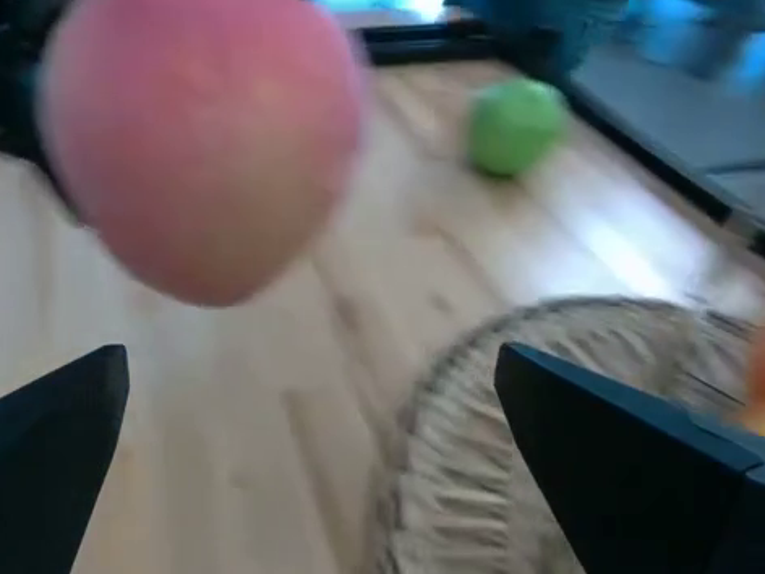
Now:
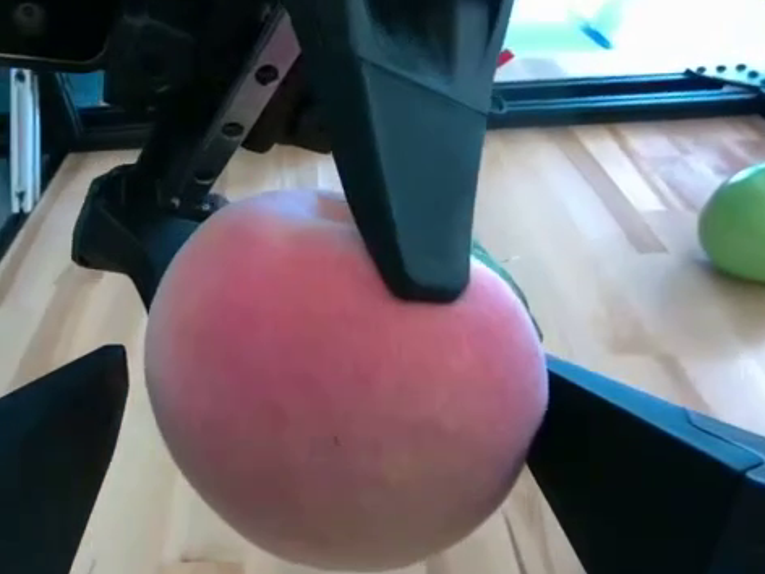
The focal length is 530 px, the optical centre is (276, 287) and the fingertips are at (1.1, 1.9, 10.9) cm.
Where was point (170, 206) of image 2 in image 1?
[24, 48]
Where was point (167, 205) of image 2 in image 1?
[21, 47]
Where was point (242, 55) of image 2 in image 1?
out of view
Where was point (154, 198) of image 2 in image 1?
[8, 44]
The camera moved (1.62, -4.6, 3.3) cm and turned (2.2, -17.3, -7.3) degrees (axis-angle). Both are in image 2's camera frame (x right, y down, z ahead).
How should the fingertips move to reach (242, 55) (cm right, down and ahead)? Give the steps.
Same point in image 1: out of view, so can't triangulate
Estimated depth ~ 13.3 cm
Right of the camera = (x - centre x) * depth / focal length = (242 - 276) * 13.3 / 530 = -0.9 cm
Down from the camera = (y - centre y) * depth / focal length = (55 - 287) * 13.3 / 530 = -5.8 cm
From the fingertips = (right, down, depth) - fingertips = (-0.9, -5.8, 13.3) - (1.1, 1.9, 10.9) = (-2.0, -7.7, 2.4) cm
Is that point where the fingertips would close? no
